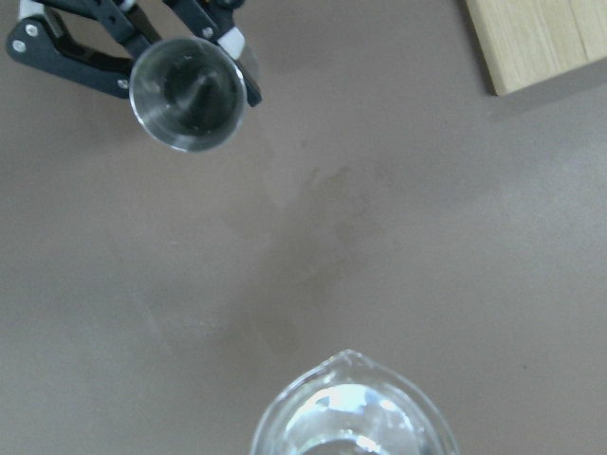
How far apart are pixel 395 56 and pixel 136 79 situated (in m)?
0.23

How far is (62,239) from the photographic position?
1.271 feet

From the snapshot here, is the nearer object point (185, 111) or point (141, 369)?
point (185, 111)

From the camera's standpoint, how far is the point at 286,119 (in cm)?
36.9

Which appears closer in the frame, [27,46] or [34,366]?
[27,46]

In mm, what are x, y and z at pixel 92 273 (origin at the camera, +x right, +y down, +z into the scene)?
(-188, 42, 388)

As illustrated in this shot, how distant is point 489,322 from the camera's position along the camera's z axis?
37.0 centimetres

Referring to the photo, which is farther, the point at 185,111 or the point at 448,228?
the point at 448,228

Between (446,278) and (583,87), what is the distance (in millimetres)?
189

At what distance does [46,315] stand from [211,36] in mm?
293

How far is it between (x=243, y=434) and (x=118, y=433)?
0.12 m

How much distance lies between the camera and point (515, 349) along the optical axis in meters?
0.37

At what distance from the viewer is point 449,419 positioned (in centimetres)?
37.8

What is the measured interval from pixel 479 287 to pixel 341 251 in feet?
0.39

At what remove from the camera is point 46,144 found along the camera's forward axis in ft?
1.25

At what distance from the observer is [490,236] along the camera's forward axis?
0.37m

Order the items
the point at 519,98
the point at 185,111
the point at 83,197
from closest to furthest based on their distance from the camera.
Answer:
1. the point at 185,111
2. the point at 519,98
3. the point at 83,197

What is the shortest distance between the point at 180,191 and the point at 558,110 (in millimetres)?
320

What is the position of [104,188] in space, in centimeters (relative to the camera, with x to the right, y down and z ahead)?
(-17.4, -3.3, 38.2)

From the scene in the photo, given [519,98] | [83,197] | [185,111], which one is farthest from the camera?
[83,197]

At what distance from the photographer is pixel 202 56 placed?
219 millimetres

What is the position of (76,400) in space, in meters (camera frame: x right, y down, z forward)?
(-0.207, 0.159, 0.397)

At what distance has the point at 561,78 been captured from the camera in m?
0.35
